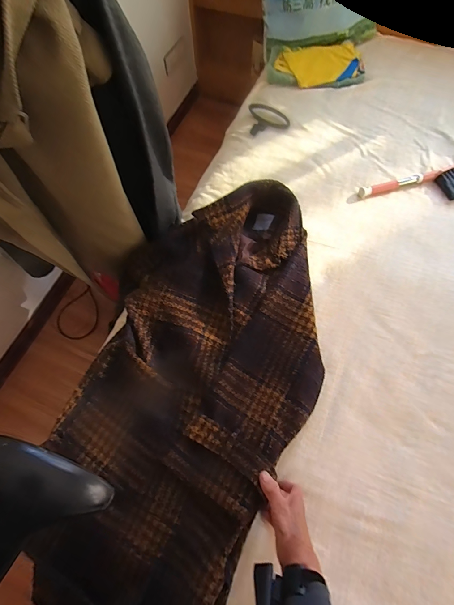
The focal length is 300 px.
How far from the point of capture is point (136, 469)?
1.885 feet

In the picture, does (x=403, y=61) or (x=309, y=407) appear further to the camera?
(x=403, y=61)

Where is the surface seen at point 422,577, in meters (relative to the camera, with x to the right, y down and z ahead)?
(0.341, 0.479, 0.529)

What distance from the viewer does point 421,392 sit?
2.153 ft

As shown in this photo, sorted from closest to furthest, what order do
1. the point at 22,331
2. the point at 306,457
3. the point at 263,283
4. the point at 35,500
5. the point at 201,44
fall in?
the point at 35,500 < the point at 306,457 < the point at 263,283 < the point at 22,331 < the point at 201,44

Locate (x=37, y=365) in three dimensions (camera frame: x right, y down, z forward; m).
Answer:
(-0.722, 0.240, 1.159)

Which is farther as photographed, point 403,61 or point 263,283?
point 403,61

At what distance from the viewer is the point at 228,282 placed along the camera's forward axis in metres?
0.694

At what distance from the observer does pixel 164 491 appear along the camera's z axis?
563 mm

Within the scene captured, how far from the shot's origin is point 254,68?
153.2 cm

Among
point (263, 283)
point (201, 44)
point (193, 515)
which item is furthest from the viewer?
point (201, 44)

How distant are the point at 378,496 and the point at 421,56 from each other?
51.82 inches

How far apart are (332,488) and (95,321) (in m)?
1.012

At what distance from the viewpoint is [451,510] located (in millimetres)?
562

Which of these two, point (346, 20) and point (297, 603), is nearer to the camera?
point (297, 603)

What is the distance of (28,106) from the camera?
43.3cm

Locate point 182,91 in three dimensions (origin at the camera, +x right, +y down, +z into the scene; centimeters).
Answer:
(-23.4, -109.6, 157.9)

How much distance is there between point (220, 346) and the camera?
26.62 inches

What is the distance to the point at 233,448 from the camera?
0.571m

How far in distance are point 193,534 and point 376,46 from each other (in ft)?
4.990

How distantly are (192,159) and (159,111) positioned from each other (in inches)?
37.60

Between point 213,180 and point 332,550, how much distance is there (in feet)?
2.947

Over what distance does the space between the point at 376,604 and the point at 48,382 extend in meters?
1.137
